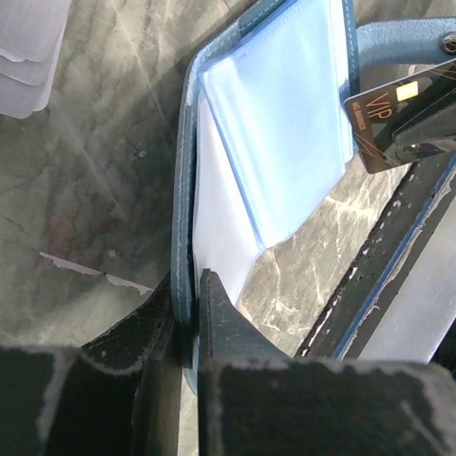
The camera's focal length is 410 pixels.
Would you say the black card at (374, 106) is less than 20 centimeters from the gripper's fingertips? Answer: Yes.
